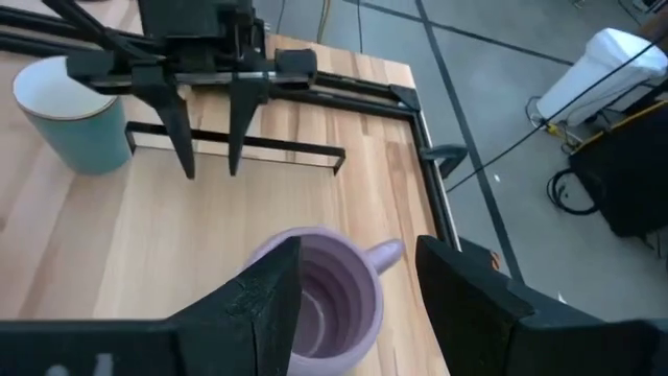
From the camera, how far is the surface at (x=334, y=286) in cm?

~23 cm

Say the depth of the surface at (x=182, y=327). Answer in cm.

~4 cm

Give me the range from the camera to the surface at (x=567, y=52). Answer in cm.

~326 cm

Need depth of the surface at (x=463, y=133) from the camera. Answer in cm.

~214 cm

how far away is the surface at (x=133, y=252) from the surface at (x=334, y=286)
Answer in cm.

~17 cm

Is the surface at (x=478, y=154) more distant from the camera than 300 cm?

no

